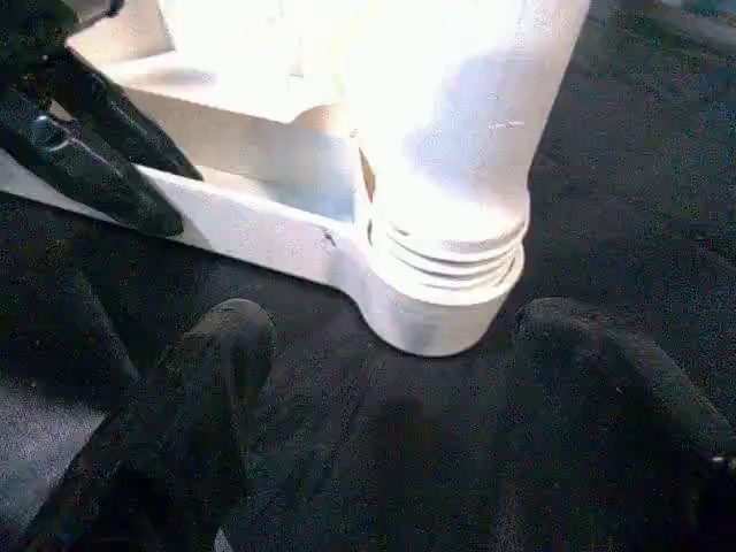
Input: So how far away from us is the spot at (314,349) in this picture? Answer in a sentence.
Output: The photo places the spot at (314,349) at a depth of 21.8cm.
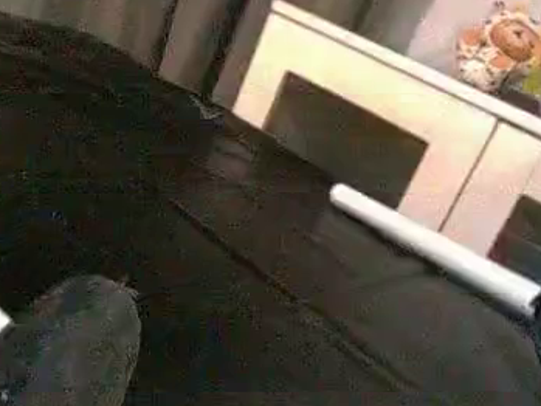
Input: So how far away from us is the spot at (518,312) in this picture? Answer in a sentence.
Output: The photo places the spot at (518,312) at a depth of 53.0cm.
